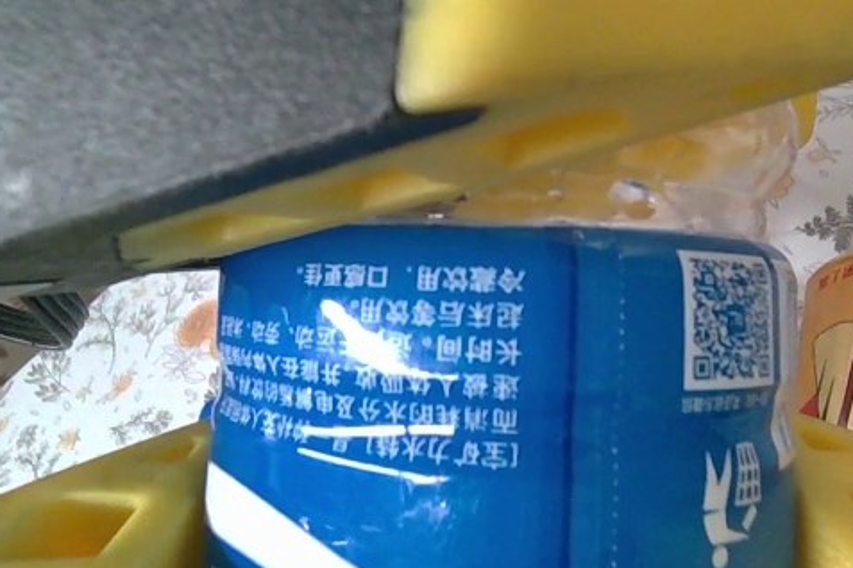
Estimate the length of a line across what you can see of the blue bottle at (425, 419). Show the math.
Actual size ≈ 5.3 cm
Edge pixels: (215, 419), (789, 419)
Size in pixels = 789 − 215 = 574 px
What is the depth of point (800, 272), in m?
0.336
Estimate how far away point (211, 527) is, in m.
0.066
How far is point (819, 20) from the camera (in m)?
0.041
